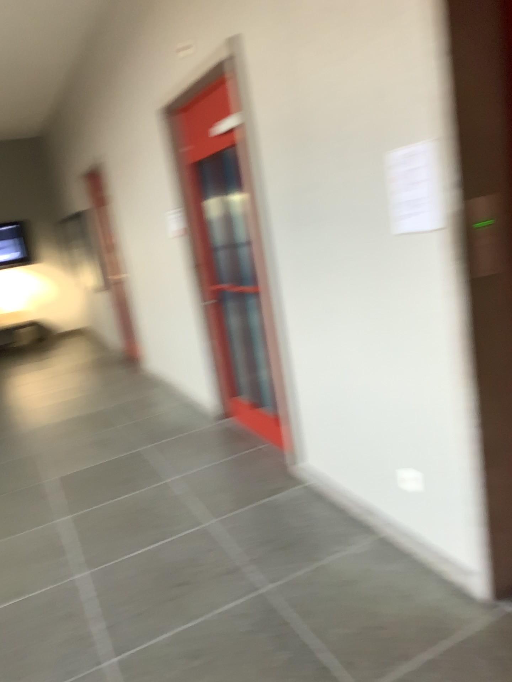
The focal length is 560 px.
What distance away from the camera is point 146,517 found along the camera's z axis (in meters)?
3.18

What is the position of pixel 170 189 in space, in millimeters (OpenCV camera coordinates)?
(-685, -1190, 4477)

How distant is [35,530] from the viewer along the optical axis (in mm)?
3256

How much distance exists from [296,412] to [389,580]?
118 cm

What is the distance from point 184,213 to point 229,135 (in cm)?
100

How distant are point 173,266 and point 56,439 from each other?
69.9 inches

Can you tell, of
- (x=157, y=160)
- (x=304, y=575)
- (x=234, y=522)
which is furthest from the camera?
(x=157, y=160)

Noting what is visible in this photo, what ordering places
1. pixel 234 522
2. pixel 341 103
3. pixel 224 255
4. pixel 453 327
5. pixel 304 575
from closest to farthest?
pixel 453 327
pixel 341 103
pixel 304 575
pixel 234 522
pixel 224 255

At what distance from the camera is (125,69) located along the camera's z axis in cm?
492

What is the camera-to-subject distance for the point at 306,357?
10.1 feet

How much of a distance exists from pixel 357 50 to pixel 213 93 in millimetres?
1562

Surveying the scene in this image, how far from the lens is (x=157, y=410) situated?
4977 millimetres

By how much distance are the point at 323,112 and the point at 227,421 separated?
2656 millimetres

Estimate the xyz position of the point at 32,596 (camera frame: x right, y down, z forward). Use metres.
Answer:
(-1.05, 1.21, 2.64)

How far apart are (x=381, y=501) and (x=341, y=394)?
548 millimetres

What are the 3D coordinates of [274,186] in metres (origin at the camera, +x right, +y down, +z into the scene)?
(0.09, -0.80, 2.94)

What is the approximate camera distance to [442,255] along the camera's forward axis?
1.99 meters

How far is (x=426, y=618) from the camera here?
211 cm

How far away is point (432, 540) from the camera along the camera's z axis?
7.94 feet

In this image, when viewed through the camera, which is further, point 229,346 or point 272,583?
point 229,346

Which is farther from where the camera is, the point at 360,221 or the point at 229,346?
the point at 229,346

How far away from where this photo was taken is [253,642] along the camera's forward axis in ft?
6.97
